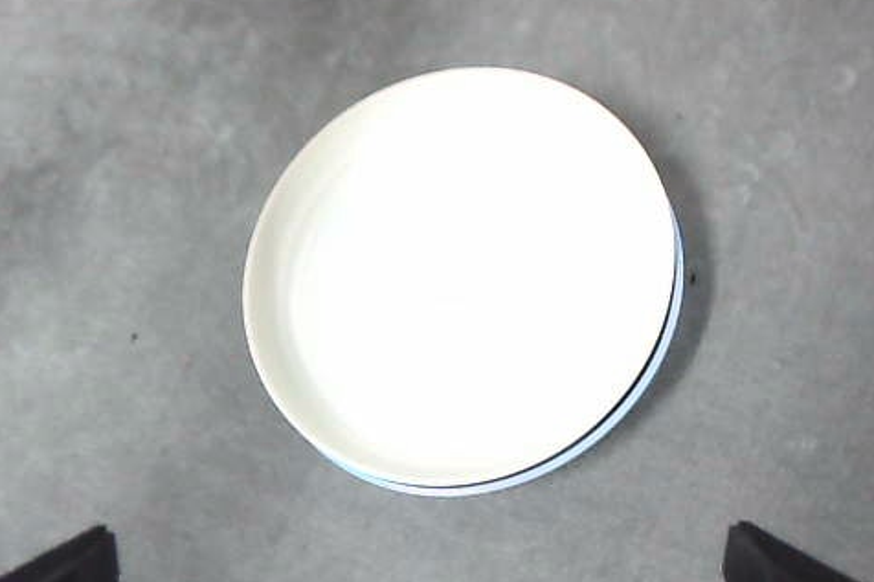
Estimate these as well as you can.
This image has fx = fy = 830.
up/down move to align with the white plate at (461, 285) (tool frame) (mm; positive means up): -44
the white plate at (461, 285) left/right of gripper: right
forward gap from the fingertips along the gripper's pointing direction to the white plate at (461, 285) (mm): 285
